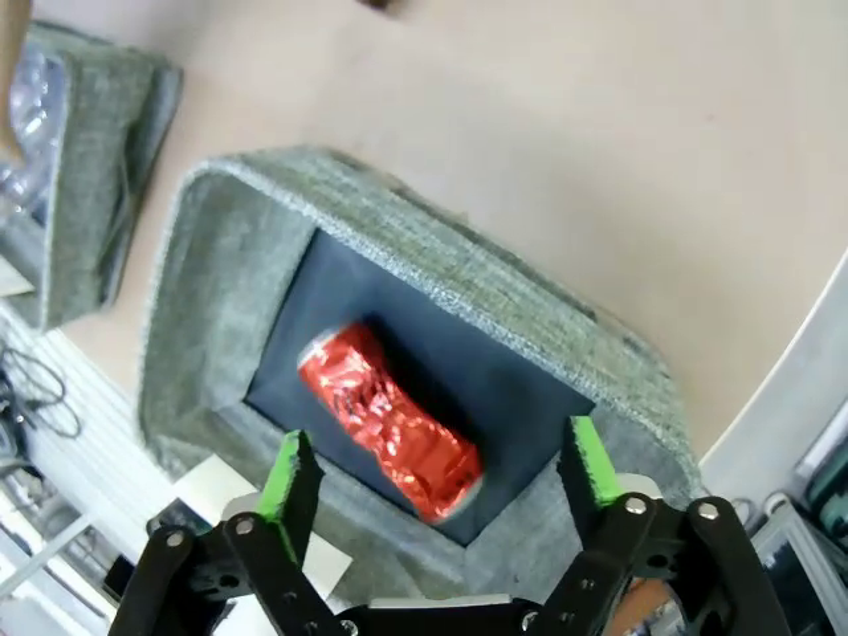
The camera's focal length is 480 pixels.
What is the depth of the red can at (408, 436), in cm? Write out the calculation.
Actual size ≈ 13.9 cm
Edges: (321, 337), (467, 503)
Size in the image = √((467 - 321)² + (503 - 337)²) = 221 px
Depth = focal length × actual size / size in the image = 480 × 13.9 / 221 = 30.2 cm
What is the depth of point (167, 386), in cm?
29.9
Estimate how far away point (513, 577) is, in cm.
29.4
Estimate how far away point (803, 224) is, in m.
0.22
